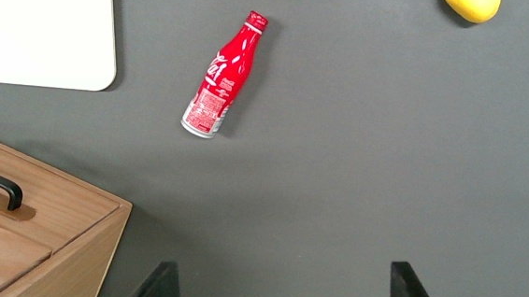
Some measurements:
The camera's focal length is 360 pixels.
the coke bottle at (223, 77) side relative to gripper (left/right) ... Left
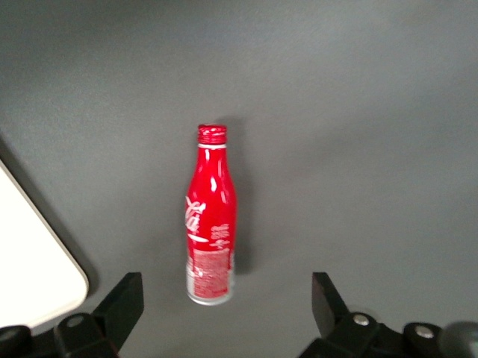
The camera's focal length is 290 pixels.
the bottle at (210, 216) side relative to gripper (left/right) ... Left
